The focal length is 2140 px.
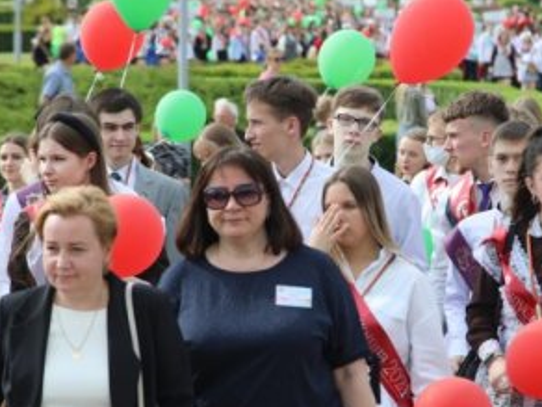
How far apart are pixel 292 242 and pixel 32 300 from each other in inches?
30.0

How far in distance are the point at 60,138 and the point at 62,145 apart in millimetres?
25

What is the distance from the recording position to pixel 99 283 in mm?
5673

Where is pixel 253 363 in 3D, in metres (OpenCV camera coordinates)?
(-0.05, 0.43, 5.82)

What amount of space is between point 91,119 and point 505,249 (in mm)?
1469

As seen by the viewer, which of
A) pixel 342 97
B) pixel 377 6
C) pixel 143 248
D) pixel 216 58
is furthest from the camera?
pixel 377 6

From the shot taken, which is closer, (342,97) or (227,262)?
(227,262)

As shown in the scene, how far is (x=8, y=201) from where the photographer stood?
25.2ft

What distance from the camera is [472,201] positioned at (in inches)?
348

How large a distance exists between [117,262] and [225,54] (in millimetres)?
47812

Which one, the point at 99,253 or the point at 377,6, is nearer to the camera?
the point at 99,253

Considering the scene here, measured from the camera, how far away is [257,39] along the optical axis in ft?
175

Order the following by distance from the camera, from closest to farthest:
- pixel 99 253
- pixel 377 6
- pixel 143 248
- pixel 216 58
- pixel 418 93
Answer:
pixel 99 253 < pixel 143 248 < pixel 418 93 < pixel 216 58 < pixel 377 6

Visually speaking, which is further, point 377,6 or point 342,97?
point 377,6

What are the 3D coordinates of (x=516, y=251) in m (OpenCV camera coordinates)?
(0.82, 0.16, 7.16)

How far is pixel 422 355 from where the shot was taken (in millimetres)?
6928

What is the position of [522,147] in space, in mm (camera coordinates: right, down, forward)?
(909, -202, 7739)

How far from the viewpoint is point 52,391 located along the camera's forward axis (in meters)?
5.57

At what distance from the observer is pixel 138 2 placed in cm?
914

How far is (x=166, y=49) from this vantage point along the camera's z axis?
50.0 metres

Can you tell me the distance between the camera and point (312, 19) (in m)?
60.7

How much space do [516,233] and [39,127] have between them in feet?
5.44

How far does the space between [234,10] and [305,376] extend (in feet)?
202
